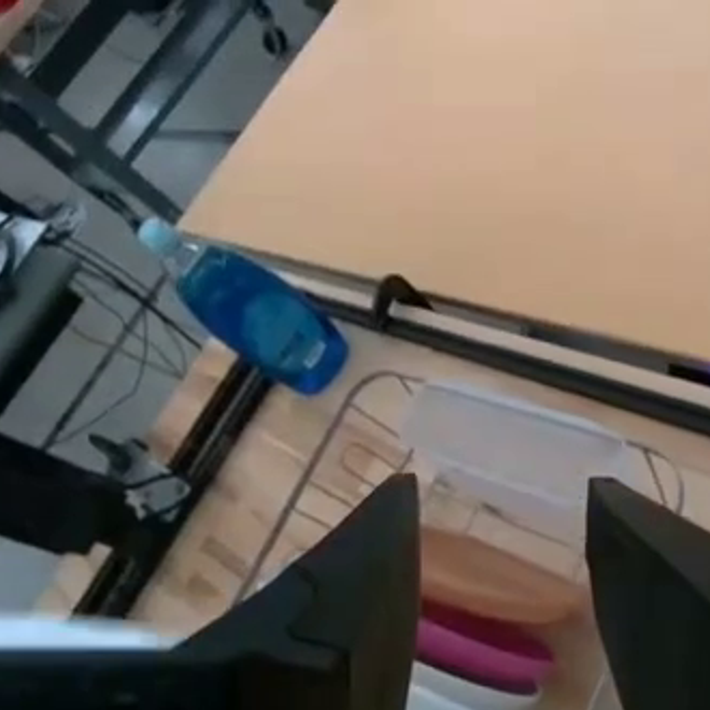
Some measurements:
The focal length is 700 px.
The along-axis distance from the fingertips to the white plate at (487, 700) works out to 253 millimetres.
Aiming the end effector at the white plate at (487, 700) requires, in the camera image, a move down.
